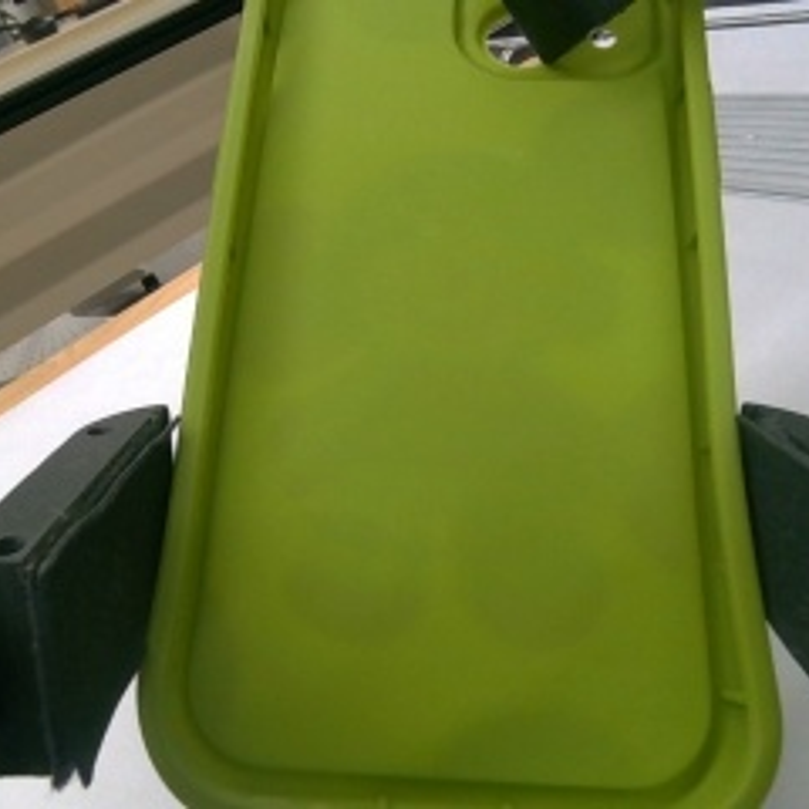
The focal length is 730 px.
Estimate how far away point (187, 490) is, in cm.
9.1
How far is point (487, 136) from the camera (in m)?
0.110
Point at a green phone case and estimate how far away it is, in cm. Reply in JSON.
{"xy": [460, 632], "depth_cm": 8.9}
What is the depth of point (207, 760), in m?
0.085
